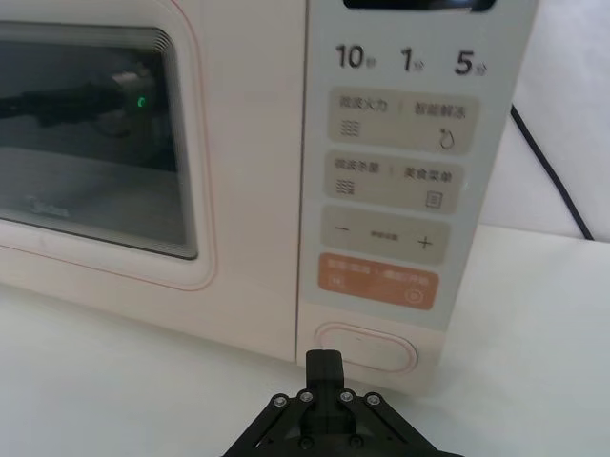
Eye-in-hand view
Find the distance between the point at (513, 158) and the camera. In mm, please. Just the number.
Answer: 422
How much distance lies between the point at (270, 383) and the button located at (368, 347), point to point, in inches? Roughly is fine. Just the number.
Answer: 3
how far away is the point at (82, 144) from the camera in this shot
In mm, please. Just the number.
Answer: 217
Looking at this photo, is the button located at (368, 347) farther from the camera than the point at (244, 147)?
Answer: yes
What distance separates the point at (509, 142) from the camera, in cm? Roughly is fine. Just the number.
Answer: 42
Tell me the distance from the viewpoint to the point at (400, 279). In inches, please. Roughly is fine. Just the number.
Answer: 7
